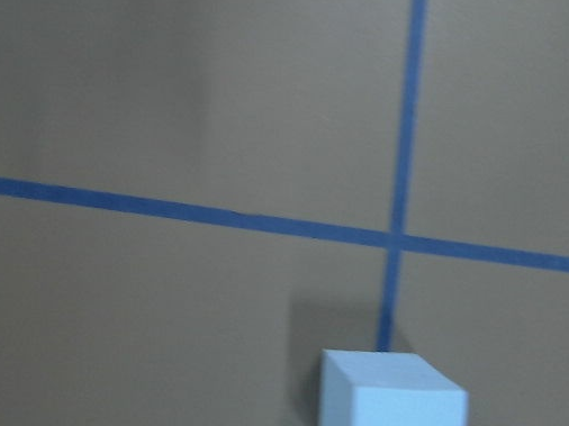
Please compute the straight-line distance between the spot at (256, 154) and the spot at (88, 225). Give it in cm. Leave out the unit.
10.5
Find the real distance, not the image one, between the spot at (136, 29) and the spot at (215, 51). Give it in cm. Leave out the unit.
4.6
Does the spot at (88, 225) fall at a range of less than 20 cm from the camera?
no
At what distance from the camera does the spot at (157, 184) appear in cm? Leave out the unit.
32.2
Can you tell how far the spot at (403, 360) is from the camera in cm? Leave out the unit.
31.8
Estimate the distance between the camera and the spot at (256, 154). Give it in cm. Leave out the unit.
32.5
